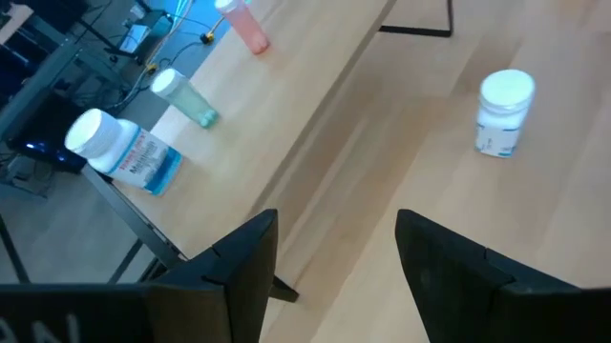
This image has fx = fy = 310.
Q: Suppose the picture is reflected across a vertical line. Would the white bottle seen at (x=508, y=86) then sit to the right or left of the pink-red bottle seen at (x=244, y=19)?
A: Left.
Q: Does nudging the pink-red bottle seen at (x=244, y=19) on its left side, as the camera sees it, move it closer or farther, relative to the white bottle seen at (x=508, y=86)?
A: Closer.
